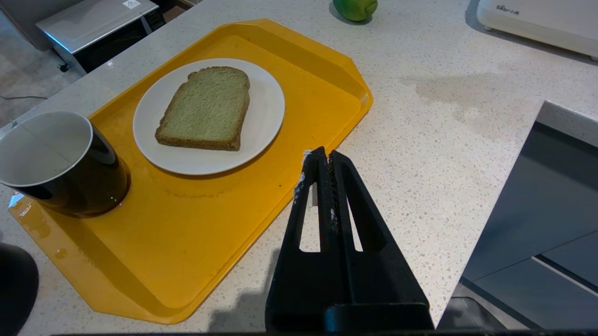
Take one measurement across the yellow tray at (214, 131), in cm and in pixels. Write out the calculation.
Real span ≈ 43.4 cm
Edges: (75, 289), (300, 34)
Span in the image = √((300 - 75)² + (289 - 34)²) = 340 px
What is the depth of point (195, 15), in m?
0.559
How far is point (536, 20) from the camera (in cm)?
46.3
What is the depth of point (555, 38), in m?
0.468
